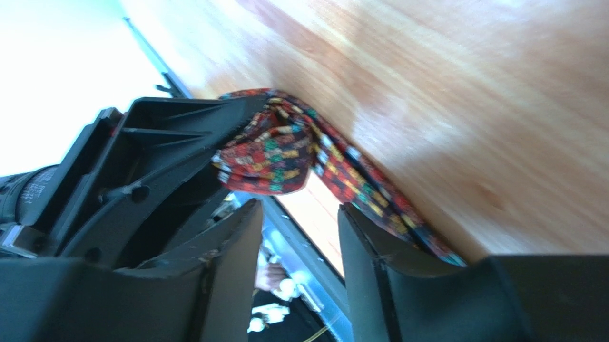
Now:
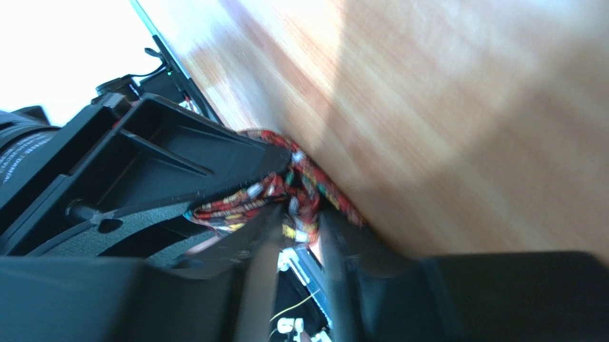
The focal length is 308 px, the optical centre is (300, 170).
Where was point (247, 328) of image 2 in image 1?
on the gripper
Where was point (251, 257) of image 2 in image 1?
on the gripper
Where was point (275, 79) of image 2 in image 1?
[284, 51]
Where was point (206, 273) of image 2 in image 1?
on the gripper
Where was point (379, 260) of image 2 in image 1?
on the gripper
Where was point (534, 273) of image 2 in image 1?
on the gripper
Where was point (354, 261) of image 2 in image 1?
on the gripper
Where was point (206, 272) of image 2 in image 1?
on the gripper
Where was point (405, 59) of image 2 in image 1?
out of view
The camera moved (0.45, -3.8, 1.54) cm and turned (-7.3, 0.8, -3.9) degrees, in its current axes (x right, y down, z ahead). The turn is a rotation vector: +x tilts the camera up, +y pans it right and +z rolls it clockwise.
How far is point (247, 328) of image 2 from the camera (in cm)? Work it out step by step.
Same point in image 1: it moves with the camera, so can't triangulate
Depth by eye ≈ 9.6 cm
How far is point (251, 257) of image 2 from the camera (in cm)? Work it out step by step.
Same point in image 1: it moves with the camera, so can't triangulate
Depth by eye ≈ 9.3 cm
